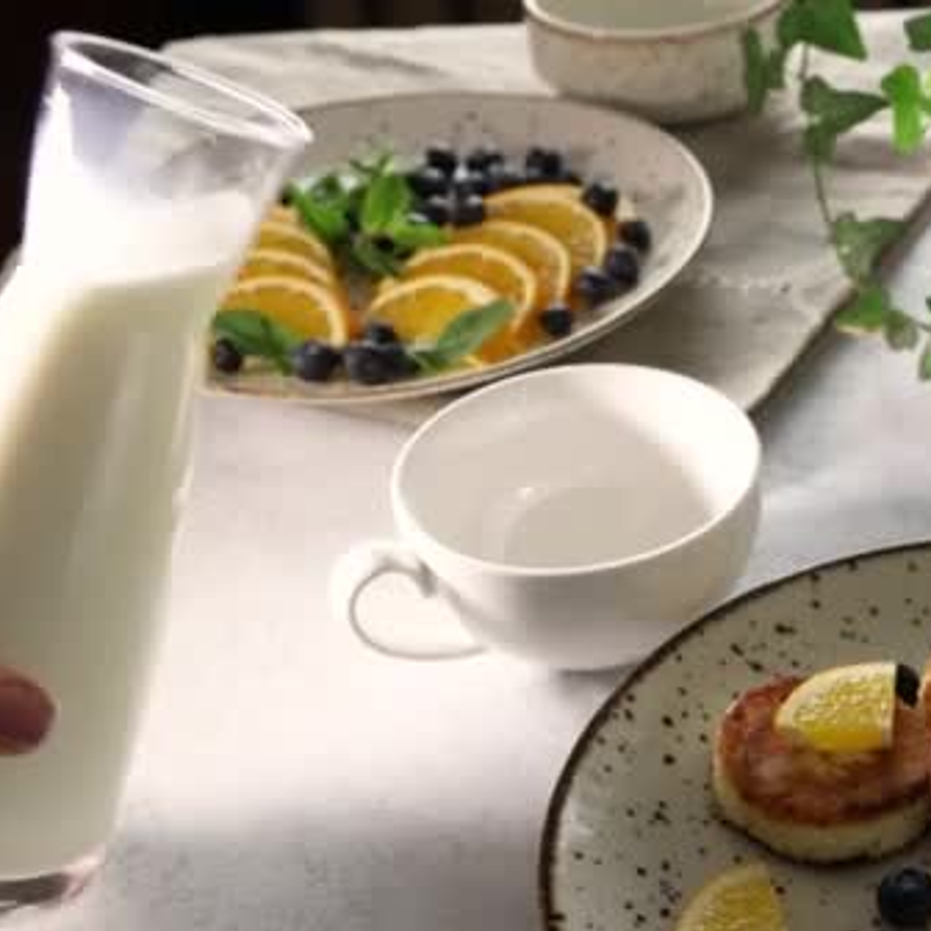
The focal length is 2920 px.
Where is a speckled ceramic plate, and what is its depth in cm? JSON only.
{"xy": [513, 131], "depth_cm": 124.3}
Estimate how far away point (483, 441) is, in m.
0.989
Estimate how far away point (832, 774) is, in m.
0.870
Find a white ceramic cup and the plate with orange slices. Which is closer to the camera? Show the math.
White ceramic cup: at (566, 516), depth ≈ 99.9 cm
Plate with orange slices: at (455, 247), depth ≈ 113.3 cm
Comparison: 99.9 < 113.3
Answer: white ceramic cup
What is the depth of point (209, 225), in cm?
84.3
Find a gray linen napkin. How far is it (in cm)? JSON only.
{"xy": [743, 164], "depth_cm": 125.4}
